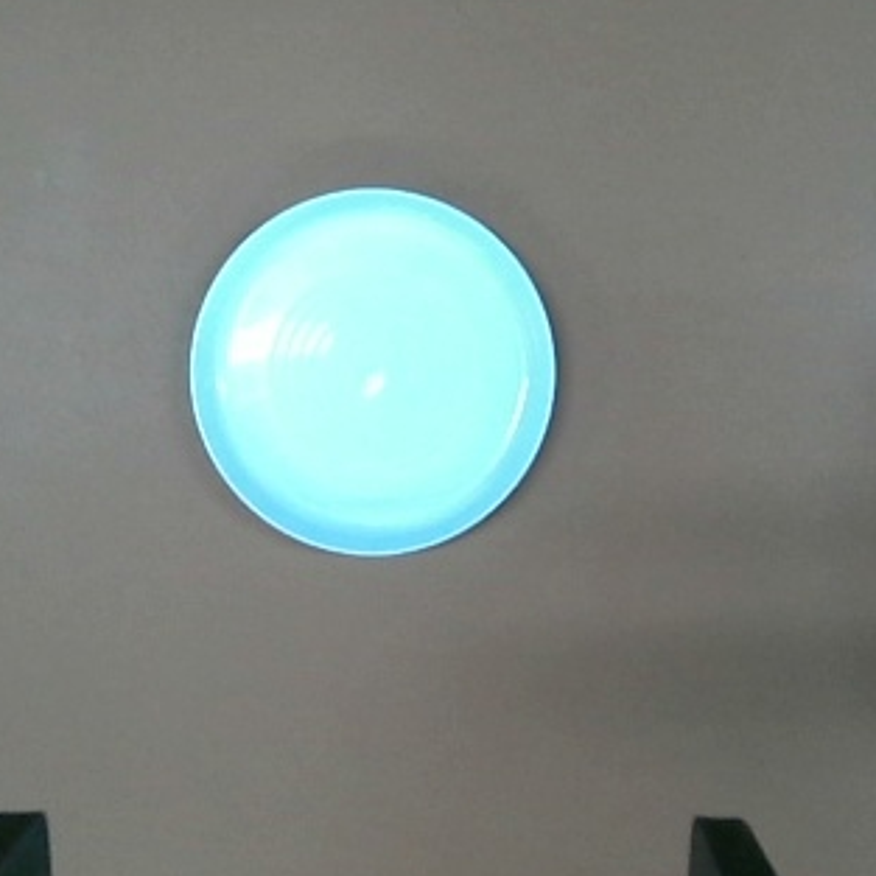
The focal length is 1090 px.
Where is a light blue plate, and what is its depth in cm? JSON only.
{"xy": [376, 337], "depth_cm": 55.9}
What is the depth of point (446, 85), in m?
0.56
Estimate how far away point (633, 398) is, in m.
0.57
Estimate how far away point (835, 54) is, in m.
0.56
